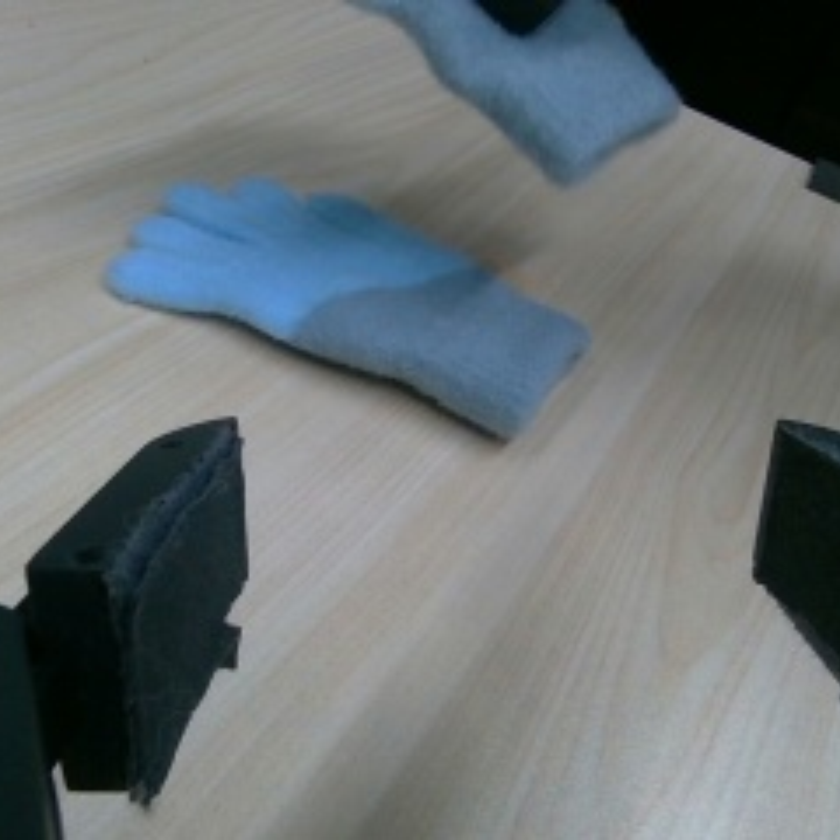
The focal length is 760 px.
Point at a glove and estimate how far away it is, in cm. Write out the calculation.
Position in the image: (309, 271)
Edges: (150, 217), (568, 369)
Apparent size = √((568 − 150)² + (369 − 217)²) = 445 px
Actual size ≈ 13.3 cm
Depth = focal length × actual size / apparent size = 760 × 13.3 / 445 = 22.7 cm
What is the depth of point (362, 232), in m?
0.242
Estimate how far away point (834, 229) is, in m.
0.359
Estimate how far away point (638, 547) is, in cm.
18.9
